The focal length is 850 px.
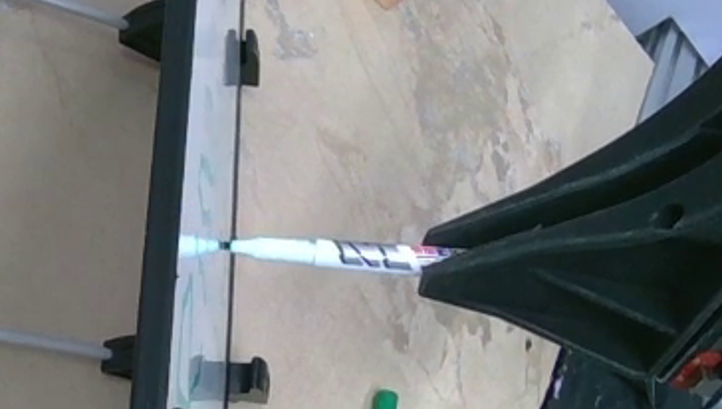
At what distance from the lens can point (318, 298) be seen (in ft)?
1.375

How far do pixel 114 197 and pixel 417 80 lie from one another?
245mm

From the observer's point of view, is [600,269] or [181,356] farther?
[600,269]

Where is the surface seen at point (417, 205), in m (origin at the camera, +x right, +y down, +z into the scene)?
(0.030, 0.001, 0.501)

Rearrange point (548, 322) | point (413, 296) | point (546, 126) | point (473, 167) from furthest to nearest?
point (546, 126), point (473, 167), point (413, 296), point (548, 322)

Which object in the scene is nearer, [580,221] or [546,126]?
[580,221]

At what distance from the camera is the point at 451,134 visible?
550 millimetres

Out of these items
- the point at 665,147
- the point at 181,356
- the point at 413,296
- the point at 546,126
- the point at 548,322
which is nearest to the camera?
the point at 181,356

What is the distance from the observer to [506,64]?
62.7cm

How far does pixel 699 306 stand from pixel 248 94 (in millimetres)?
247

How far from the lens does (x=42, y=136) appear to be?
0.345 m

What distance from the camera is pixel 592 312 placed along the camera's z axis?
295 mm

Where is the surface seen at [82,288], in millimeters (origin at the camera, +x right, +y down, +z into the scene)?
(-112, 34, 331)

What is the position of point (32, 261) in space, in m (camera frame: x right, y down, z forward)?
(-0.129, 0.022, 0.320)

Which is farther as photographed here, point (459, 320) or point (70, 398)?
point (459, 320)

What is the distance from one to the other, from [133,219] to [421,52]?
0.260 metres

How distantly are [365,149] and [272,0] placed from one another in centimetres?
9.7

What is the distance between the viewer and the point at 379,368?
430 mm

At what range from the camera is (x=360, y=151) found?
1.586ft

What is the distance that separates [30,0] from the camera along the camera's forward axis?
368mm

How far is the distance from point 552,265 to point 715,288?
0.046m

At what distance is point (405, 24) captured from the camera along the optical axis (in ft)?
1.841

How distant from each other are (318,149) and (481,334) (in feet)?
0.461
